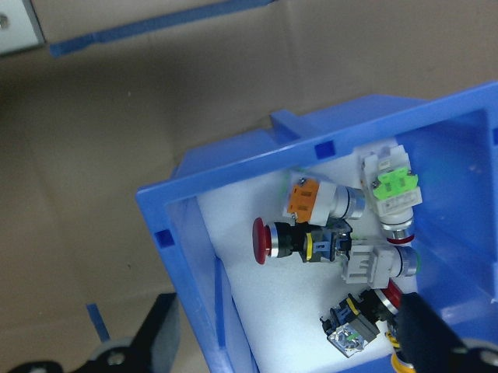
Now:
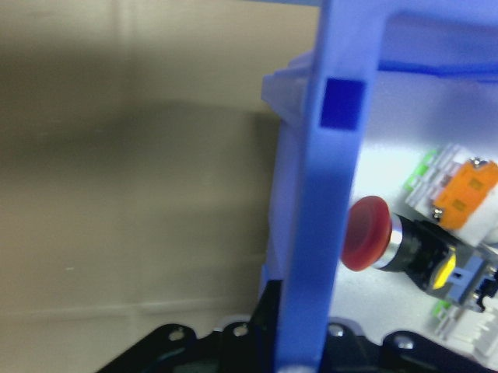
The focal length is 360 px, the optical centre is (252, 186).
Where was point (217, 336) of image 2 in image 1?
on the gripper
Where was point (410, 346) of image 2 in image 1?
on the gripper
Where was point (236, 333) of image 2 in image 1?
on the gripper
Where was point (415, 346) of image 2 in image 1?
on the gripper
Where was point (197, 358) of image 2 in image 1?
on the gripper
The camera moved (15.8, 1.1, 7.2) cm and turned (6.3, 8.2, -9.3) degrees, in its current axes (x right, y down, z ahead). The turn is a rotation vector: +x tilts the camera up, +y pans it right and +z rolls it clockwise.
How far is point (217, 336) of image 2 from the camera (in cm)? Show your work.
Match in image 1: it moves with the camera, so can't triangulate
Estimated depth ≈ 11.0 cm
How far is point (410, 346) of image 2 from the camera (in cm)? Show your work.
Match in image 1: it moves with the camera, so can't triangulate
Estimated depth ≈ 10.3 cm
